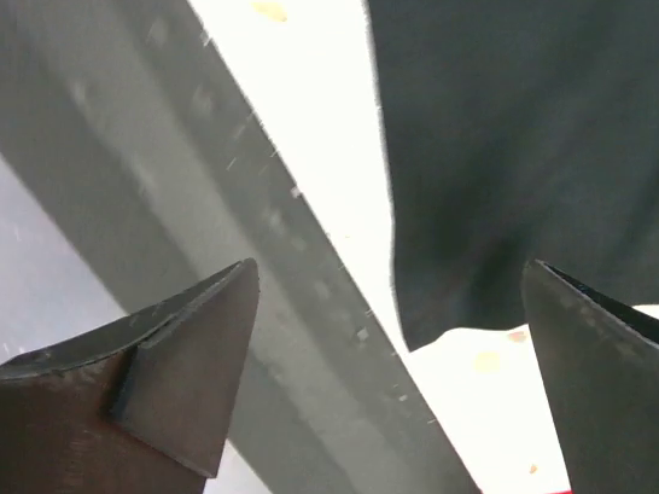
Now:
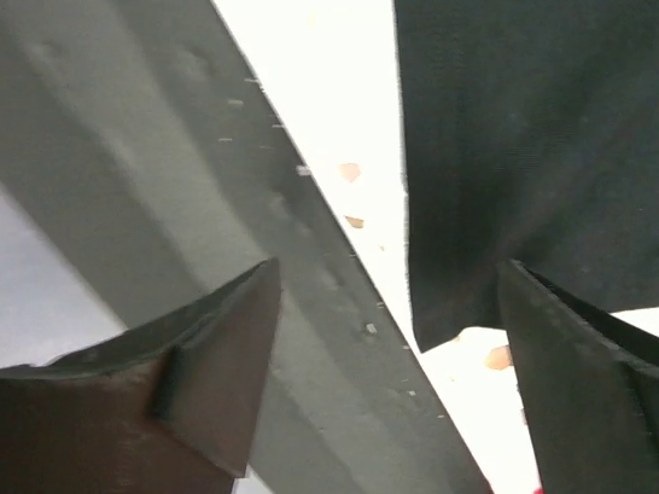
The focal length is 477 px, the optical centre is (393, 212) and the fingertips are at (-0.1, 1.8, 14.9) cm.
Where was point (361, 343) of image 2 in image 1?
[353, 349]
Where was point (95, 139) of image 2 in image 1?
[120, 161]
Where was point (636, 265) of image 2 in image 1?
[601, 267]
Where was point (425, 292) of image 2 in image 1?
[409, 296]
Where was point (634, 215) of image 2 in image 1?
[593, 220]
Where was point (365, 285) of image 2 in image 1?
[353, 294]
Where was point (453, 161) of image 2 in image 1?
[433, 170]
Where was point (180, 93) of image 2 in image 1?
[192, 125]
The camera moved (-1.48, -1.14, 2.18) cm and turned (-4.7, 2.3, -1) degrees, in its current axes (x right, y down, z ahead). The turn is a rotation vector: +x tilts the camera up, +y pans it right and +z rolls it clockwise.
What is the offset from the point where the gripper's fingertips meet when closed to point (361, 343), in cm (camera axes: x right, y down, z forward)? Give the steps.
Match in image 1: (353, 349)
Lens distortion: small
With the camera's turn undone = (353, 349) rotated by (4.7, -2.3, 1) degrees = (333, 307)
Shift in y = 307 - 343 = -36 px
Pixels from centre = 307 - 212 = 95 px
Depth = (focal length × move down - pixels from centre × move ahead) / shift = (477 × (-1.14) - 95 × 2.18) / (-36) = (-543.78 - 207.1) / (-36) = -750.88 / (-36) = 20.9 cm
Right of the camera = (x - centre x) × depth / focal length = (361 - 393) × 20.9 / 477 = -1.4 cm
Down from the camera = (y - centre y) × depth / focal length = (343 - 212) × 20.9 / 477 = 5.7 cm
From the fingertips = (right, down, depth) - fingertips = (-1.4, 5.7, 20.9) - (-0.1, 1.8, 14.9) = (-1.3, 3.9, 6.0) cm
If I closed now, would that point be between the fingertips? no
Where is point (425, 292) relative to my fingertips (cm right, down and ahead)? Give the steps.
Match in image 1: (409, 296)
Lens distortion: small
With the camera's turn undone = (409, 296) rotated by (4.7, -2.3, 1) degrees = (389, 256)
Shift in x = 389 - 425 = -36 px
Pixels from centre = 389 - 393 = -4 px
Depth = (focal length × move right - pixels from centre × move ahead) / shift = (477 × (-1.48) - (-4) × 2.18) / (-36) = (-705.96 - (-8.72)) / (-36) = -697.24 / (-36) = 19.4 cm
Right of the camera = (x - centre x) × depth / focal length = (425 - 393) × 19.4 / 477 = 1.3 cm
Down from the camera = (y - centre y) × depth / focal length = (292 - 212) × 19.4 / 477 = 3.3 cm
From the fingertips = (right, down, depth) - fingertips = (1.3, 3.3, 19.4) - (-0.1, 1.8, 14.9) = (1.4, 1.5, 4.5) cm
If I closed now, would that point be between the fingertips? no
